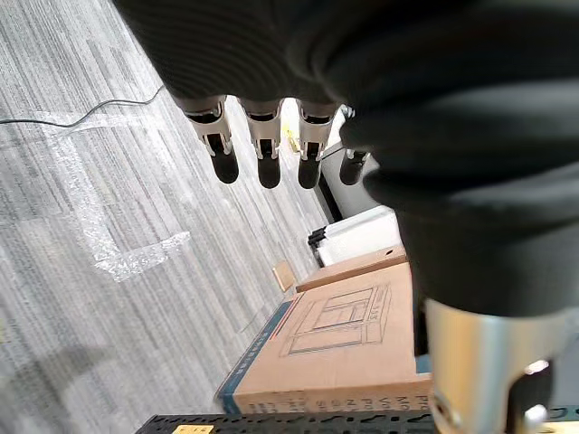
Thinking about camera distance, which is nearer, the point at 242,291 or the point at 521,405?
the point at 521,405

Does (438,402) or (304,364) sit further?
(304,364)

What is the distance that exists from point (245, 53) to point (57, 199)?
2.365ft

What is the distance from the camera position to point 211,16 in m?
0.058

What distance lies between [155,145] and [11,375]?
25.68 inches

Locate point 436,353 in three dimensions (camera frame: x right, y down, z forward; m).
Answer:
(0.035, 0.033, 0.069)

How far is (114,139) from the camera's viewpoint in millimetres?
754

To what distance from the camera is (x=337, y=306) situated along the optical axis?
2.768ft

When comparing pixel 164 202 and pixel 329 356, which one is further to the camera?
pixel 164 202

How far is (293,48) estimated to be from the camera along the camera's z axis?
0.199 ft

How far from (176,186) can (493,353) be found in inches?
36.41

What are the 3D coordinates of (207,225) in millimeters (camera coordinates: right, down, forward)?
(-298, 3, 920)

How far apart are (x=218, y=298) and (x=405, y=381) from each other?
57.4 centimetres

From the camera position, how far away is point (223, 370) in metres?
0.768

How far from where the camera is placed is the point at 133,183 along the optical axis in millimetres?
752

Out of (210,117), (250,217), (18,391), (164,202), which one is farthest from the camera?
(250,217)

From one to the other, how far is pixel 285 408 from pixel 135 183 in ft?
2.257

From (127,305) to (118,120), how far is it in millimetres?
524

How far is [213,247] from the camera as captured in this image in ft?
2.969

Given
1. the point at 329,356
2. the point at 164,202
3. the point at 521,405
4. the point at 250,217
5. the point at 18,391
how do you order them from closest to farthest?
the point at 521,405 < the point at 18,391 < the point at 329,356 < the point at 164,202 < the point at 250,217

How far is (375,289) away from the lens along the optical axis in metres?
0.831

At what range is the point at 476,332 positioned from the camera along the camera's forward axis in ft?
0.199

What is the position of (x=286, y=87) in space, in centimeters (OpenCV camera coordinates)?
(-0.3, -4.1, 8.1)
